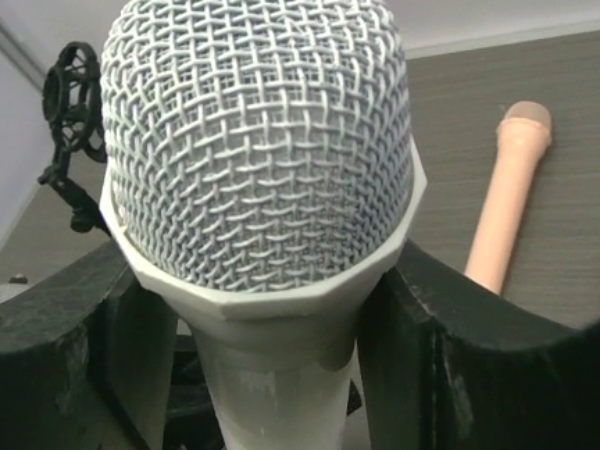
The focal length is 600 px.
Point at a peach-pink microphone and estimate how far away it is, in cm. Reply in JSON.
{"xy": [525, 128], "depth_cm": 55.3}
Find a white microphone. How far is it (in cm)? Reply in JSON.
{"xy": [263, 188], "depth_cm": 7.7}
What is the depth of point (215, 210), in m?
0.079
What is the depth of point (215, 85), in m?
0.075
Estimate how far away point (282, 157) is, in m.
0.076
